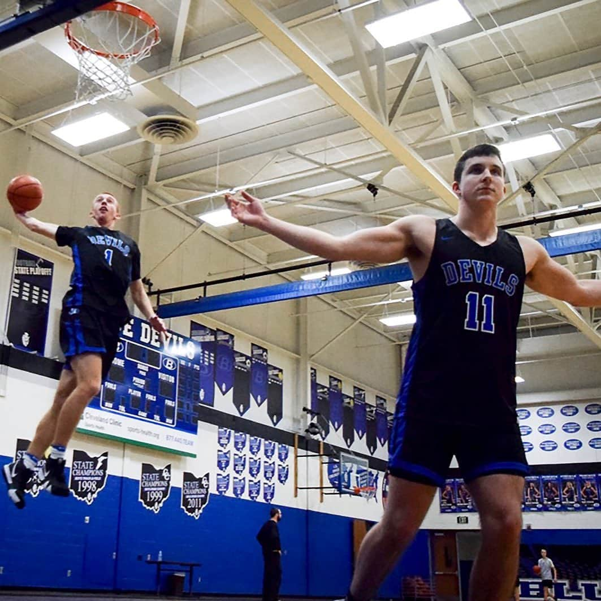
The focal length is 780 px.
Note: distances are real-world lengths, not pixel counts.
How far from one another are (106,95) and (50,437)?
15.4ft

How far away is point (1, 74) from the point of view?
11469 millimetres

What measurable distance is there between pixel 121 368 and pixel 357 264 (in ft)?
15.3

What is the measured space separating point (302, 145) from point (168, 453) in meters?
5.90

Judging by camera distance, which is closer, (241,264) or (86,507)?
(86,507)

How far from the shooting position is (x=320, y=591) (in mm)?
17172

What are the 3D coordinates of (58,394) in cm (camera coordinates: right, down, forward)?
(-143, 56, 457)

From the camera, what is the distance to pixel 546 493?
20500 mm

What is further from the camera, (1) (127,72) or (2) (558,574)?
(2) (558,574)

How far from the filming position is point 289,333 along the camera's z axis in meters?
18.3

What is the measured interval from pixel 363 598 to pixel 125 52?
24.7 ft

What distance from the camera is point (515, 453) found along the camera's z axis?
97.1 inches

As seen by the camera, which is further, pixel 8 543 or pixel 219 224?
pixel 219 224

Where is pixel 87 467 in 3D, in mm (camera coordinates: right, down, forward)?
(-3322, 2600, 12094)

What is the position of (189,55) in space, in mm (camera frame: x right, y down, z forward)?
(-1537, -3387, 10711)

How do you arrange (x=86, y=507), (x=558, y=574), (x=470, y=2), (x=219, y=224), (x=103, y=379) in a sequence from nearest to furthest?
(x=103, y=379) < (x=470, y=2) < (x=86, y=507) < (x=219, y=224) < (x=558, y=574)

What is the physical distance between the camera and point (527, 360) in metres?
21.2

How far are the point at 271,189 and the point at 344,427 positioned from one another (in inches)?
289

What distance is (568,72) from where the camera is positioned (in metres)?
11.5

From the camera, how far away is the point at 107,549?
1216cm

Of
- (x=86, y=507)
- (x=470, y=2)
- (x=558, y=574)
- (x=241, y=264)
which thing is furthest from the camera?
(x=558, y=574)

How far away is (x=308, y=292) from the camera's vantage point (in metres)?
13.0

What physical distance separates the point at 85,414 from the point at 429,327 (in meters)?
10.1
